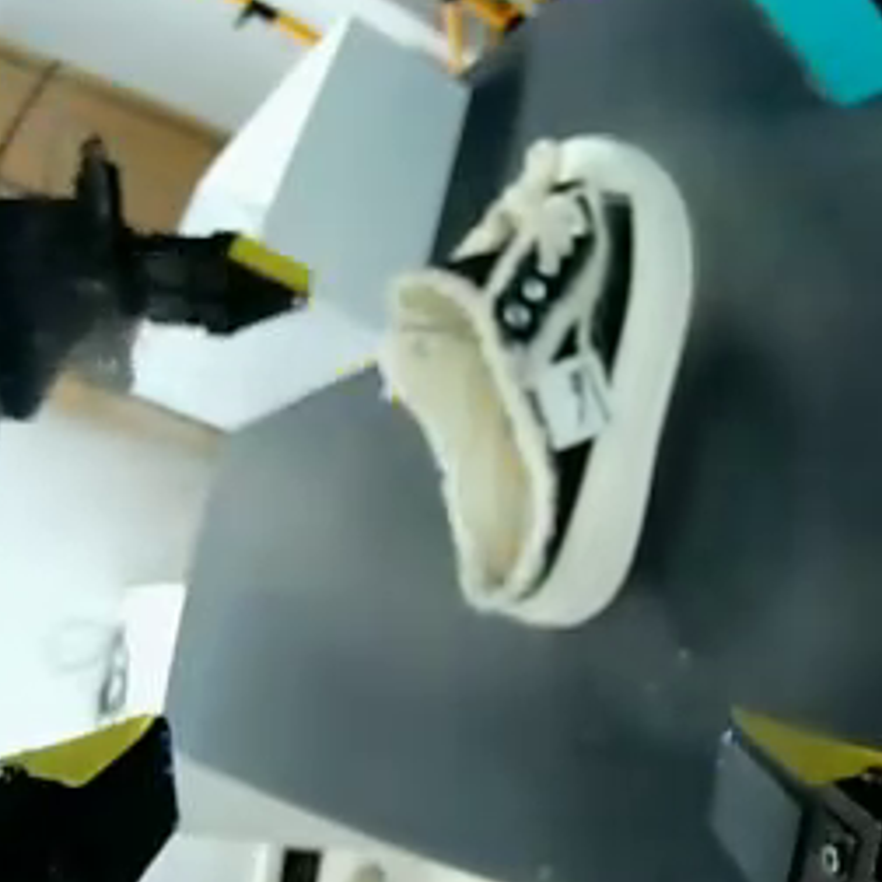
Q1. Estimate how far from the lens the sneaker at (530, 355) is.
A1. It's 12 in away.

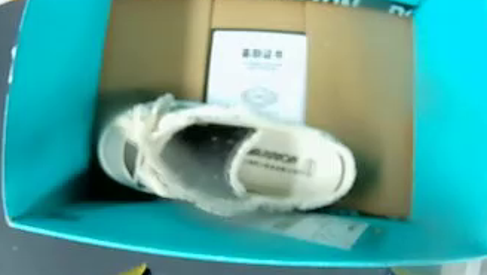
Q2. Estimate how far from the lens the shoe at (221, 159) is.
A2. It's 11 in away.

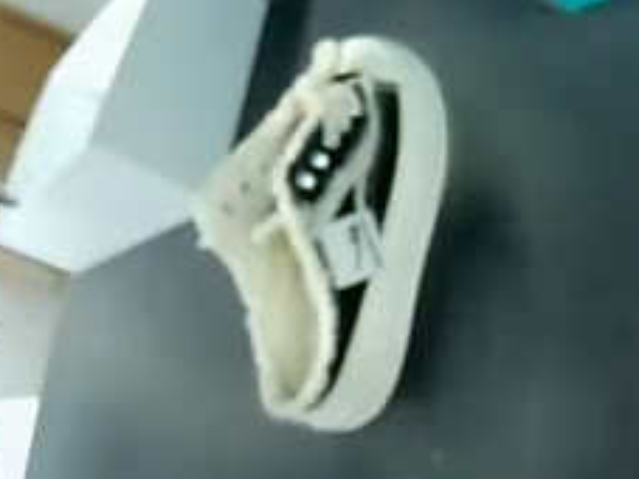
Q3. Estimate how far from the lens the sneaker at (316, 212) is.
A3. It's 12 in away.

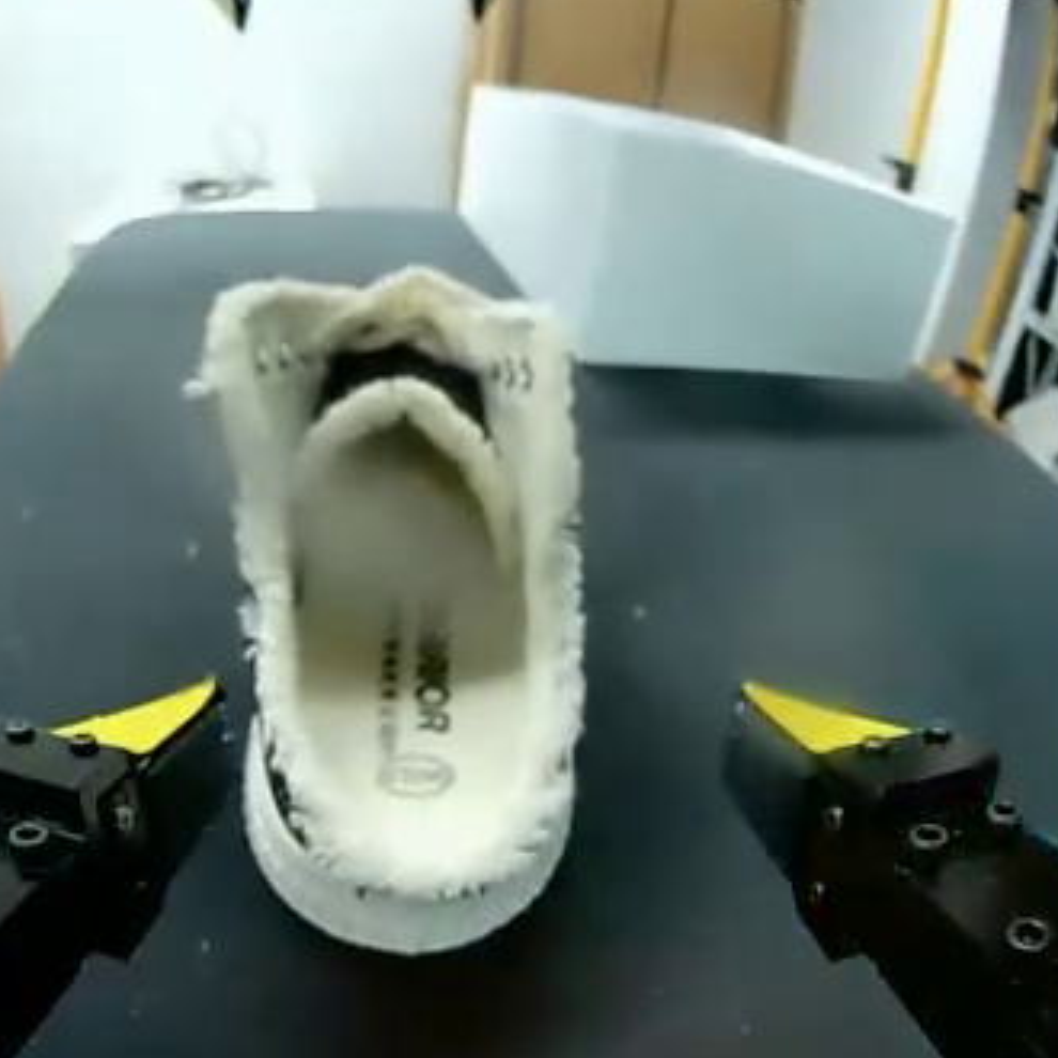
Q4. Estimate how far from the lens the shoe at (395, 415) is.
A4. It's 6 in away.

